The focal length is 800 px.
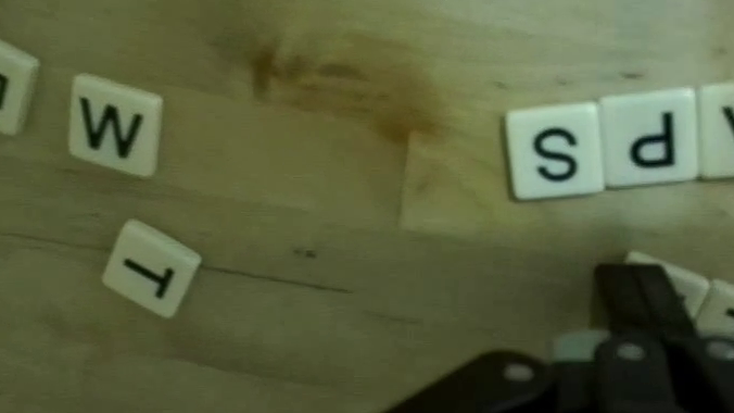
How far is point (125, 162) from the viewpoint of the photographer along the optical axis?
185mm

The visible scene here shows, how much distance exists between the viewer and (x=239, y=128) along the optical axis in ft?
0.59

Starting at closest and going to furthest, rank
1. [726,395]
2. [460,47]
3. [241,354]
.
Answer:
[726,395]
[460,47]
[241,354]

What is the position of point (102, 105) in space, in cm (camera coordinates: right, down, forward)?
(-5.6, -2.1, 18.1)

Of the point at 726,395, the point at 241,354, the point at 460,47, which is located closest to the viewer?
the point at 726,395

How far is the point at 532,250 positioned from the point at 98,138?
9.8 centimetres

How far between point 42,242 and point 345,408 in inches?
3.27

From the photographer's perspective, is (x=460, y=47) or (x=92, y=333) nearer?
(x=460, y=47)

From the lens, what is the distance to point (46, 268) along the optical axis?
208 mm

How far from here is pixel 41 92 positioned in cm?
18.9

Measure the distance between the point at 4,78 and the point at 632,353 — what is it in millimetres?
144

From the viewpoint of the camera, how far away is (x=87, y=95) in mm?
181

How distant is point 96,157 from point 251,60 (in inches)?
1.67

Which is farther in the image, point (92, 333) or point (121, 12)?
point (92, 333)

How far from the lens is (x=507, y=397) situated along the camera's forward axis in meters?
0.11

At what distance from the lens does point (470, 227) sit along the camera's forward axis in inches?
6.86

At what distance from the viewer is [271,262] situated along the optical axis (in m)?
0.19

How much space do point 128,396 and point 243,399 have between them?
0.104 ft

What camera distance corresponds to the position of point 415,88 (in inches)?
6.54

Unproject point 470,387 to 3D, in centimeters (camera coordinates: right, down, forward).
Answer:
(1.5, 2.6, 11.4)

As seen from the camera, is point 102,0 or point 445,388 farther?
point 102,0

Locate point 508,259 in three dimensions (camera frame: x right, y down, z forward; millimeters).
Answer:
(32, 12, 175)

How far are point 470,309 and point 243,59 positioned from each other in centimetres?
7.4
